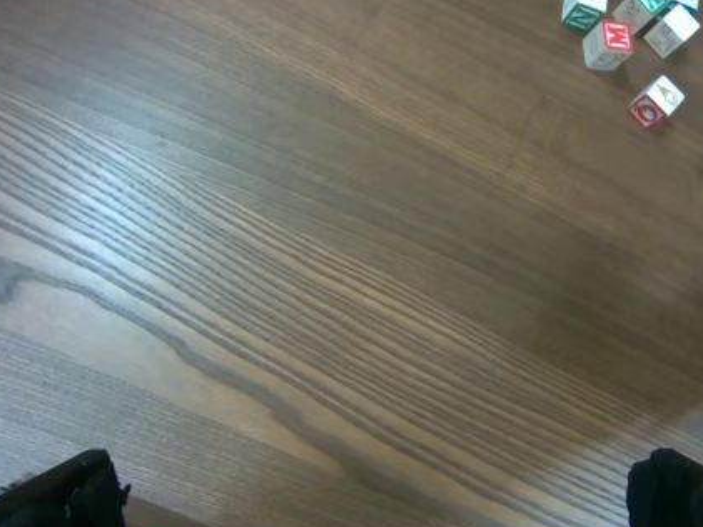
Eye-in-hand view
The red-faced cube at (610, 39) is roughly 4.3 cm across.
The distance between the lens and the red-faced cube at (610, 39) is 48.3 cm.
